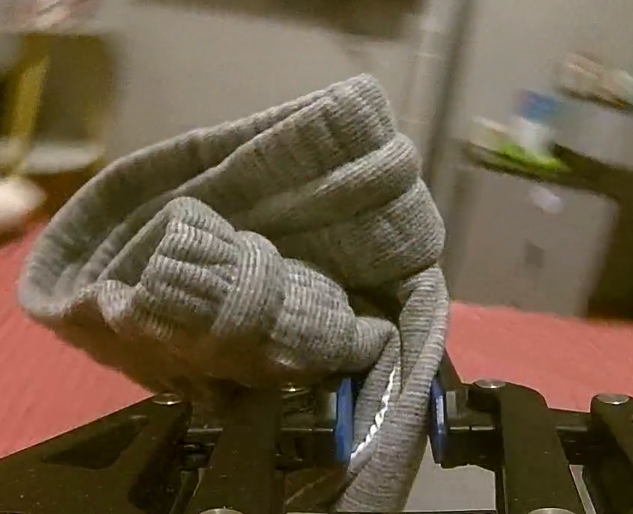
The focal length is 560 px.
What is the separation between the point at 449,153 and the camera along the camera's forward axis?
1.731 meters

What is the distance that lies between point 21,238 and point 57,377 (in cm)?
24.5

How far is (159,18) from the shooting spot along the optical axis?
183.7cm

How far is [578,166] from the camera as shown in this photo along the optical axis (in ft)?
5.016

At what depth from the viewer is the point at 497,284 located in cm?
151.3

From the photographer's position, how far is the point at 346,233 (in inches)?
5.01

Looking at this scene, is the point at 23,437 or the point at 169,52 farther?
the point at 169,52

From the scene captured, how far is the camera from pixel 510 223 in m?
1.456

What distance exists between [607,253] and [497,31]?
0.792 metres

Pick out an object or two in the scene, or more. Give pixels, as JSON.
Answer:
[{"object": "pants", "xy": [249, 254]}]

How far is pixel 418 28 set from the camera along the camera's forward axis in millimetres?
1768

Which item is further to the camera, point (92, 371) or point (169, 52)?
point (169, 52)

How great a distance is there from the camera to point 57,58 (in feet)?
6.142

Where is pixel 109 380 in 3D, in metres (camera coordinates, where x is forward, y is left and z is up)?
(0.377, 0.149, -0.088)

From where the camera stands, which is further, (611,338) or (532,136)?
(532,136)

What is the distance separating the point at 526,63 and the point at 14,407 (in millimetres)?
1763

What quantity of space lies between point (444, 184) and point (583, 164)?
1.398 feet

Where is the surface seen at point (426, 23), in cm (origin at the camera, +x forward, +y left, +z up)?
(157.0, -31.6, 70.0)
